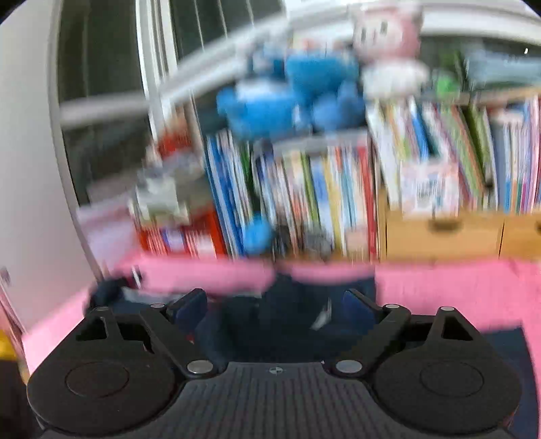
Q1. How much farther from the viewer is the point at (356, 274) than the point at (231, 330) in centimetres? Round it.
A1. My estimate is 10 cm.

Q2. Does the point at (381, 105) appear closer to the camera than the point at (235, 18) in this picture? Return a boolean.
A2. true

Q3. How far away does the point at (202, 178) sit from the point where this was shot in centimetres? Round it.
A3. The point at (202, 178) sits about 57 cm away.

Q4. What's the depth to the point at (195, 205) in centimetres? Round it.
A4. The depth is 53 cm.

Q5. How far is the point at (202, 178) from the point at (223, 65) in centimetres? Round it.
A5. Just about 40 cm.

Q6. What is the depth value of the point at (223, 65) in centimetres? Round it.
A6. Roughly 65 cm from the viewpoint.

Q7. Find the distance between the point at (356, 274) and the point at (235, 18). In centimetres, please. Round it.
A7. Approximately 88 cm.

Q8. How far does the point at (195, 205) sit from the point at (381, 105) in centimetres? Round it.
A8. 44 cm or so.

